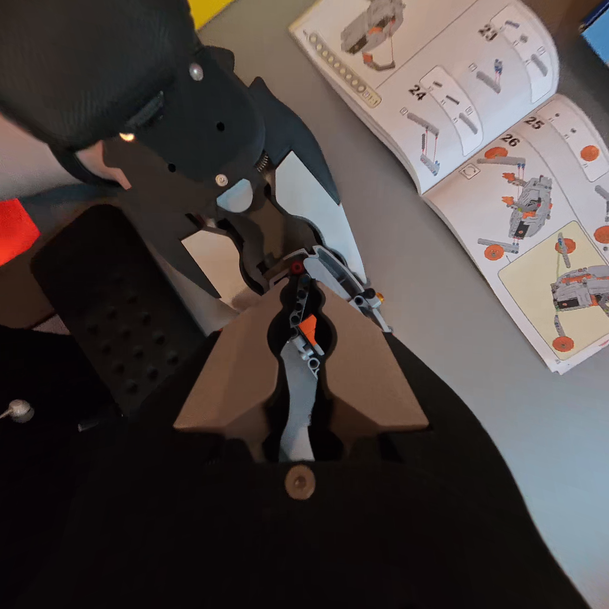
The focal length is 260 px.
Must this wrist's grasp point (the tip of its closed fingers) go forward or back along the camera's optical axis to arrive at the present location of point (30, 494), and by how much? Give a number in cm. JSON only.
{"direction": "forward", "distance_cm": 3.6}

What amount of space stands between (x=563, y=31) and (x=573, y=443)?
0.327 metres

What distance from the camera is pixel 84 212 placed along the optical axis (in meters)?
0.226

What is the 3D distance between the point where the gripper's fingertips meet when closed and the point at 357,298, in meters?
0.045

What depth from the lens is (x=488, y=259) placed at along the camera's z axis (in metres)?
0.206

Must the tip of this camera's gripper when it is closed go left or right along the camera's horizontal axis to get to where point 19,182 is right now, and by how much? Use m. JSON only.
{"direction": "left", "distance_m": 0.232}

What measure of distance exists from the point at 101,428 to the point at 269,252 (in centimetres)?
22.8

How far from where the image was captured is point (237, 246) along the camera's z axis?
0.150 meters

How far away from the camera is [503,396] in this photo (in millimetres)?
214

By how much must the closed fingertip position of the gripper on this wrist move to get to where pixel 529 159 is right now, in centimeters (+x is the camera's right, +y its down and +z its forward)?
(17.6, -9.9, 4.4)

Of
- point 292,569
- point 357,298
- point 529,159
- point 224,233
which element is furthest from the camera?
point 529,159

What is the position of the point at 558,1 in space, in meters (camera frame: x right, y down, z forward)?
(0.197, -0.235, 0.198)

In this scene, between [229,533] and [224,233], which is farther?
[224,233]

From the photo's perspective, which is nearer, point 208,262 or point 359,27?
point 208,262

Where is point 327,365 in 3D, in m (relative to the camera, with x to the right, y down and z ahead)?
(0.007, 0.019, 0.081)

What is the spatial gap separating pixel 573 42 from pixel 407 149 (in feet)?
0.509

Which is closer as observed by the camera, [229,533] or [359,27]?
[229,533]

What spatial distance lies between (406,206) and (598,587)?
1.151 ft

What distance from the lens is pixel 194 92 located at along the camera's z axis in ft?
0.373

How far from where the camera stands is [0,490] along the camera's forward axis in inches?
6.97

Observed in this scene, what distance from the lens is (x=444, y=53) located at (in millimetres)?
192

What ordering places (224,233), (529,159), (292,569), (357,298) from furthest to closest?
(529,159)
(357,298)
(224,233)
(292,569)

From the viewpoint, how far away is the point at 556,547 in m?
0.212

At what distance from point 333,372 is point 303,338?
89mm

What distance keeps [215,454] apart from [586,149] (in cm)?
31.1

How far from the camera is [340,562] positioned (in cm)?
4.1

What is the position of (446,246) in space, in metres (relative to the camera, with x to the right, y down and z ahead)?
(0.119, -0.049, 0.215)
